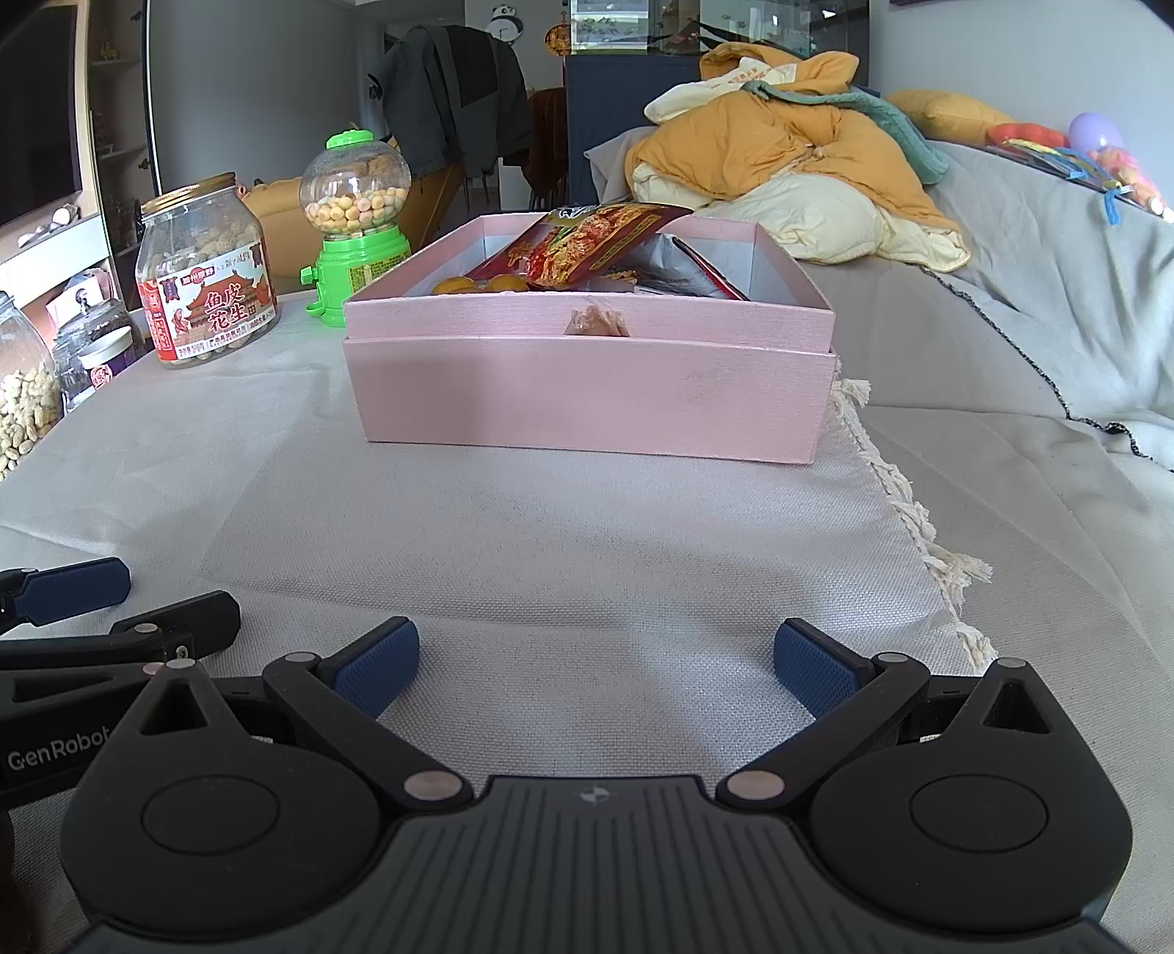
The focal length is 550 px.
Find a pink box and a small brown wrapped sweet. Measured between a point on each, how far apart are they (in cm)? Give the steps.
Pink box: pixel (588, 397), depth ≈ 20.8 cm
Small brown wrapped sweet: pixel (596, 321), depth ≈ 19.1 cm
Difference across the image ≈ 2.5 cm
Depth difference = 20.8 − 19.1 = 1.7 cm
Total distance = √(difference across the image² + depth difference²) = √(2.5² + 1.7²) = 3.0 cm
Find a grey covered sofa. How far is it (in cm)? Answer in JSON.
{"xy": [1028, 294], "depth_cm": 63.6}
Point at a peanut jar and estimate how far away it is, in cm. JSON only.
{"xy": [206, 283], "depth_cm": 30.2}
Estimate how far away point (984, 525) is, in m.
0.283
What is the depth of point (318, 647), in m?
0.144
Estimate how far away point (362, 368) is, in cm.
20.9
